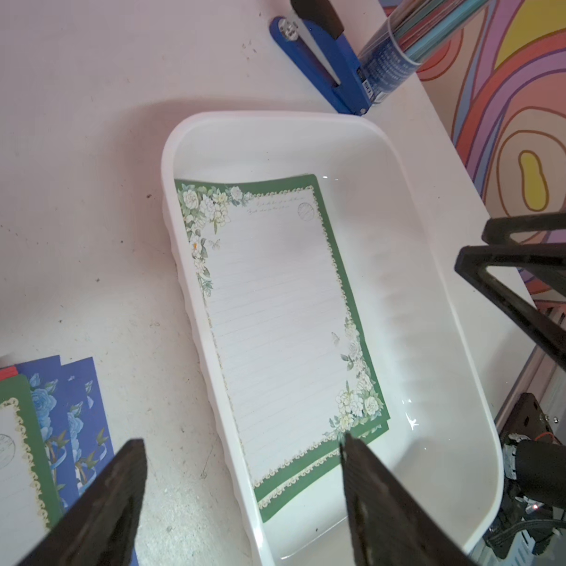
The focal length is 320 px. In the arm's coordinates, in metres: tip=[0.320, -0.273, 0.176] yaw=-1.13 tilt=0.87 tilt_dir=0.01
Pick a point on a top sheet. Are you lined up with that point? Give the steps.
Top sheet: at (278, 334)
Where the gripper would land, going straight down: (145, 412)
Offset right in the picture ≈ 0.112 m
Offset up in the picture ≈ 0.060 m
Picture right, in the arm's axes = (cos(yaw), sin(yaw)) = (cos(-1.13), sin(-1.13)) = (0.427, -0.904)
Picture up, in the arm's axes = (-sin(yaw), cos(yaw)) = (0.904, 0.427)
Move = offset right · picture right + offset up · picture up = 0.112 · (0.427, -0.904) + 0.060 · (0.904, 0.427) = (0.102, -0.076) m
Target = tip + move = (0.320, -0.273) + (0.102, -0.076) = (0.422, -0.349) m
Length of the move = √(0.102² + (-0.076)²) = 0.127 m
Lined up (within 0.02 m)? 0.127 ≥ 0.02, so no
